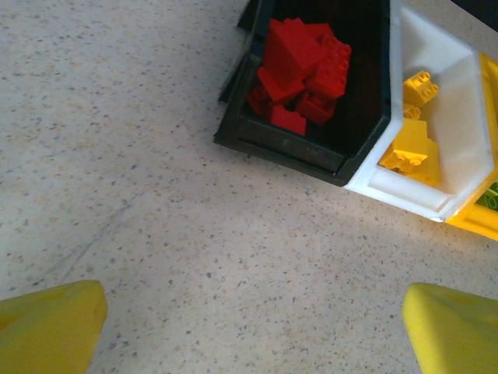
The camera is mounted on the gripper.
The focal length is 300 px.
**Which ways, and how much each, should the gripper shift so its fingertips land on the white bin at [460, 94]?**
Should be 21.8 cm to the right, 1.5 cm up and 26.4 cm forward.

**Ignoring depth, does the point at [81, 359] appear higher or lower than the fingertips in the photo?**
The point at [81, 359] is lower in the photo.

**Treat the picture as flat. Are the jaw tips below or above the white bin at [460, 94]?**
The jaw tips appear below the white bin at [460, 94] in the picture.

